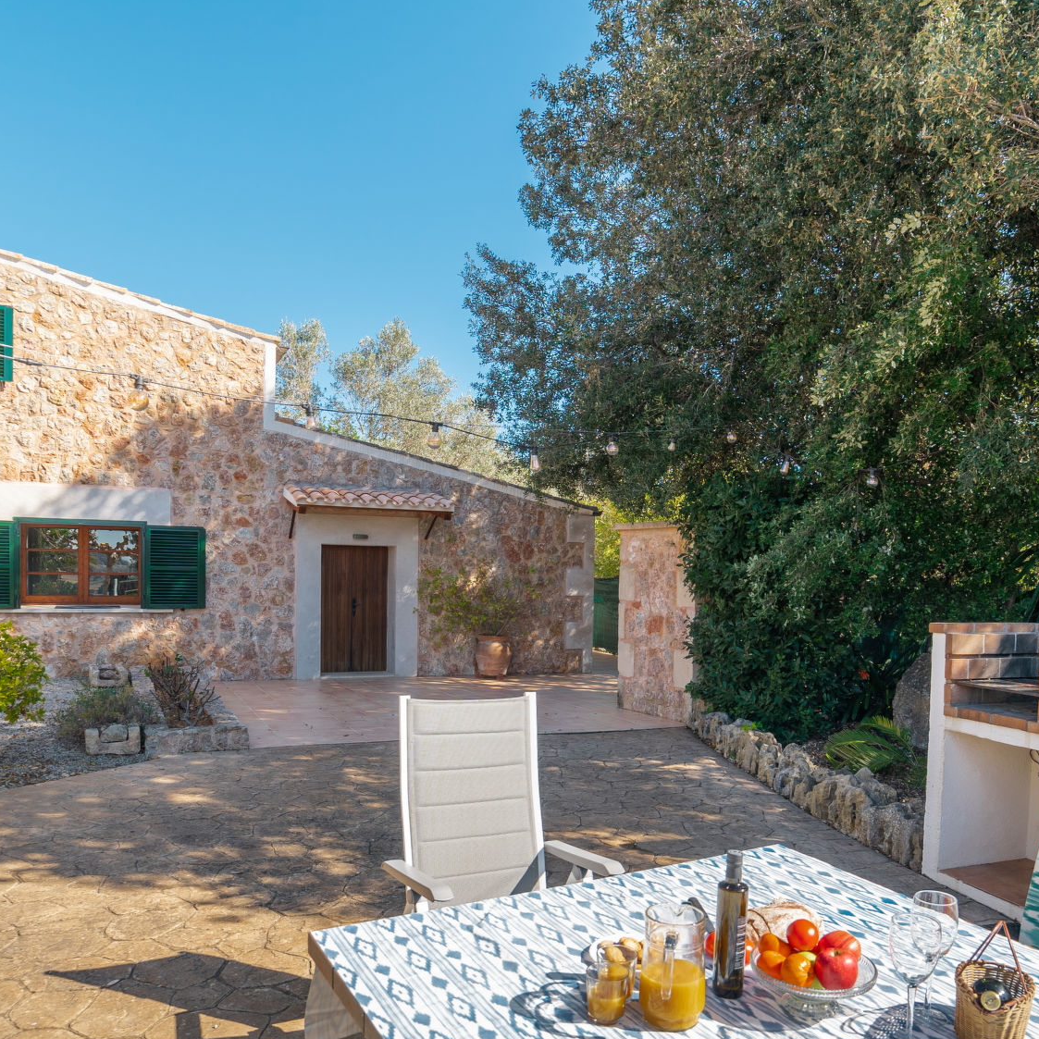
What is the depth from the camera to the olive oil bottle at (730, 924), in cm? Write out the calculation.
Opposite edges: (733, 850), (728, 999)
Real size parallel to the image plane ≈ 26.4 cm
Apparent size = sqrt((733 - 728)^2 + (999 - 850)^2) = 149 px
Focal length ≈ 860 px
Distance = focal length * real size / apparent size = 860 * 26.4 / 149 = 152.4 cm
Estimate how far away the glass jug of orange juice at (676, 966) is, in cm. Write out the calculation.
Opposite edges: (675, 902), (673, 1031)
Real size parallel to the image plane ≈ 21.5 cm
Apparent size = sqrt((675 - 673)^2 + (1031 - 902)^2) = 129 px
Distance = focal length * real size / apparent size = 860 * 21.5 / 129 = 143.3 cm
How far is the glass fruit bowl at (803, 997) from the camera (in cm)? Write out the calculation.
Opposite edges: (748, 983), (877, 975)
Real size parallel to the image plane ≈ 21.7 cm
Apparent size = sqrt((877 - 748)^2 + (983 - 975)^2) = 129 px
Distance = focal length * real size / apparent size = 860 * 21.7 / 129 = 144.7 cm
